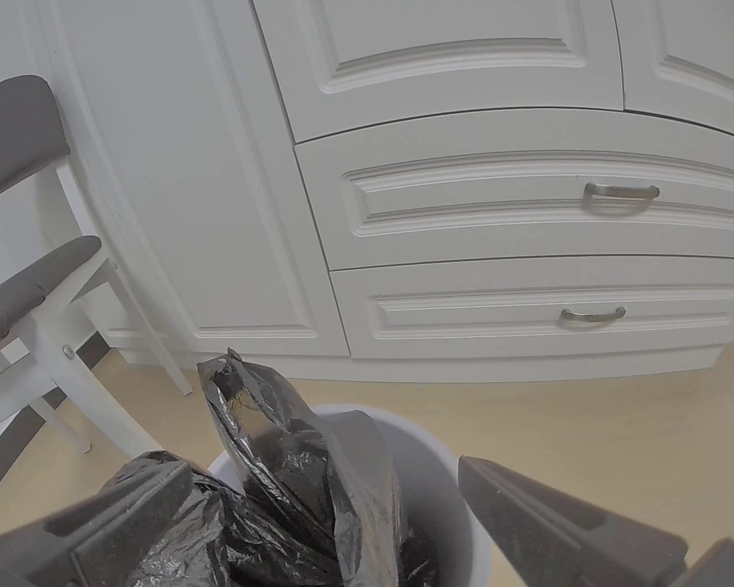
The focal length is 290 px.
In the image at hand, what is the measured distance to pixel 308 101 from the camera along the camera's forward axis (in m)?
0.30

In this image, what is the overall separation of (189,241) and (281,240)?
17.4cm

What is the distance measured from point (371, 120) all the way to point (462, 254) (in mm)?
200

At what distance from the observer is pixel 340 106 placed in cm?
30.5

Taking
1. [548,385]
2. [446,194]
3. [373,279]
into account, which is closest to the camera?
[446,194]

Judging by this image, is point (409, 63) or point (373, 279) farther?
point (373, 279)

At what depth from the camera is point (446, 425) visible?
0.47 metres

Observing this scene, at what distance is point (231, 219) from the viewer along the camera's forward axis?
0.40 meters

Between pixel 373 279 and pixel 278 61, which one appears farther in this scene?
pixel 373 279

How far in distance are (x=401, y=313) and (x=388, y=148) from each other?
23.6 centimetres

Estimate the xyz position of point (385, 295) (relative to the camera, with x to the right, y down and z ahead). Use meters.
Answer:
(0.029, 0.002, 0.439)

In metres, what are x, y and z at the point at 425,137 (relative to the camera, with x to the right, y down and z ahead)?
(0.069, -0.175, 0.311)

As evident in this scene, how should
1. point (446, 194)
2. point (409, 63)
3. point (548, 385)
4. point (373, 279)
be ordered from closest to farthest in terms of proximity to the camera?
point (409, 63) → point (446, 194) → point (373, 279) → point (548, 385)

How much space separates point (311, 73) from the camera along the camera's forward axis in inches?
11.24

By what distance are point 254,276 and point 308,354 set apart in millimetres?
183

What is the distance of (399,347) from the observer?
49.3 centimetres

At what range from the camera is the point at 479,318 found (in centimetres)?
43.5

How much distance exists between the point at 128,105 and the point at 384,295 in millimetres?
493

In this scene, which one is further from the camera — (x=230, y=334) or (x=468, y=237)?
(x=230, y=334)

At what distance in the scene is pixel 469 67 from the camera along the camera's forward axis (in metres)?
0.26

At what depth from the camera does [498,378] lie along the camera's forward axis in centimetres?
50.7

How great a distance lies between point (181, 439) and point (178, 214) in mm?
467

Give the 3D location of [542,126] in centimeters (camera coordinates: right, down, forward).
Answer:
(19.8, -18.4, 28.1)
